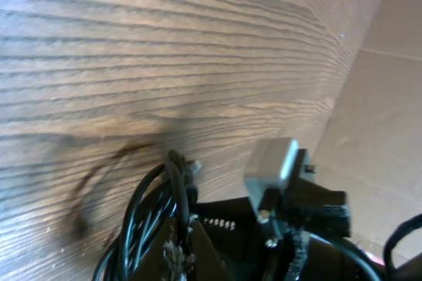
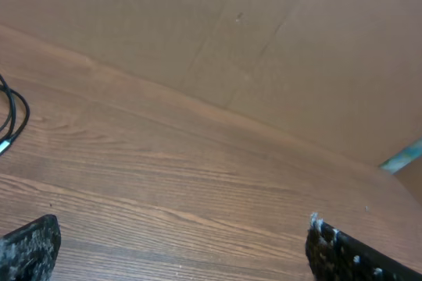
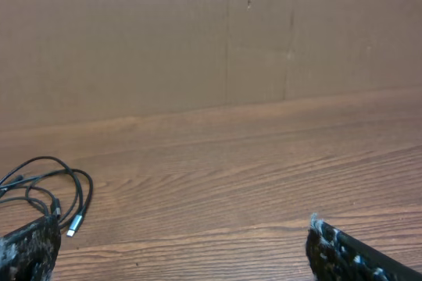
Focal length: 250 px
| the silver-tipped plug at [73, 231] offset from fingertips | left 14.1 cm, down 16.6 cm, forward 16.1 cm |
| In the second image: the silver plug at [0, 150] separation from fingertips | 33.6 cm |
